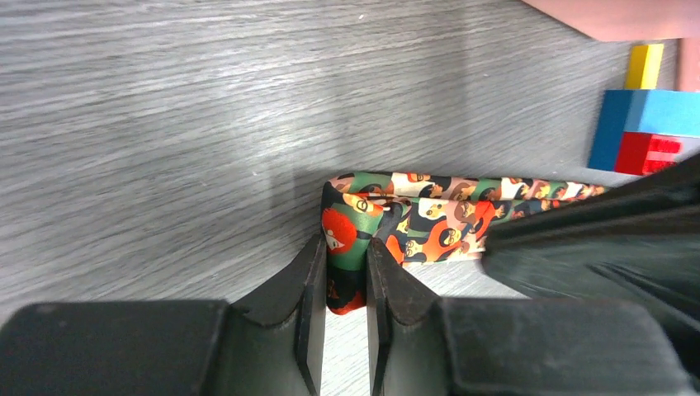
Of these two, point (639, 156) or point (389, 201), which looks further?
point (639, 156)

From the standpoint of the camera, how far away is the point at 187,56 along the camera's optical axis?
115 mm

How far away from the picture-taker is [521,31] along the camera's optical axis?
0.208 m

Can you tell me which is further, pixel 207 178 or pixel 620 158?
pixel 620 158

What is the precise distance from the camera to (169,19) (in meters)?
0.110

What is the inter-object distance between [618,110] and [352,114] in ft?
0.802

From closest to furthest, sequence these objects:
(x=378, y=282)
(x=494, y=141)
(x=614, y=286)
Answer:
(x=378, y=282), (x=614, y=286), (x=494, y=141)

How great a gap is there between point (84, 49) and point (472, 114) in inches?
6.88

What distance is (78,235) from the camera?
0.358 feet

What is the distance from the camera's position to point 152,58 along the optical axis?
10.9 centimetres

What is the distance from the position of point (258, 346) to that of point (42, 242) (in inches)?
3.88

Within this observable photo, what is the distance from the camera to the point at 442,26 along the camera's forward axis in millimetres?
172

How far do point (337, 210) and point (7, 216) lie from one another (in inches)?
3.78

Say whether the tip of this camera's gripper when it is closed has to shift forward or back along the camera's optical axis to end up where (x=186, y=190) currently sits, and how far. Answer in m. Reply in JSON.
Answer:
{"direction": "back", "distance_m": 0.025}

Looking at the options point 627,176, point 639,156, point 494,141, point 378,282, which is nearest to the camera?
point 378,282

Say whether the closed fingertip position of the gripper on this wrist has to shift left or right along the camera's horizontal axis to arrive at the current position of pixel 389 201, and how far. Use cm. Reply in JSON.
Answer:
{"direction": "right", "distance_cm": 1.9}

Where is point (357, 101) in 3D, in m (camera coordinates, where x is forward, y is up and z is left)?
(0.155, 0.042, -0.003)

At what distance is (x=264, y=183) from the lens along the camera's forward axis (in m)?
0.140

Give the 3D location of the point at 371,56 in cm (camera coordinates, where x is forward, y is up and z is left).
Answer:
(15.4, 6.1, -0.9)

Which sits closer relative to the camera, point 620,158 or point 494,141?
point 494,141

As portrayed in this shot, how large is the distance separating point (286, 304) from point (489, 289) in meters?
0.213

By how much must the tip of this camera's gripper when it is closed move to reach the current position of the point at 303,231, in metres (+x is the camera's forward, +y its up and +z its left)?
(0.005, 0.004, 0.017)

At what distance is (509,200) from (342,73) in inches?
5.13

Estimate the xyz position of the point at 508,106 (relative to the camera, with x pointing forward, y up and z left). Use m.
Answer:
(0.218, 0.056, -0.097)

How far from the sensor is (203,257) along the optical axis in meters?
0.133

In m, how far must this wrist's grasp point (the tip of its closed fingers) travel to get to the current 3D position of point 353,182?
0.026

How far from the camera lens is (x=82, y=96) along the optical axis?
102 mm
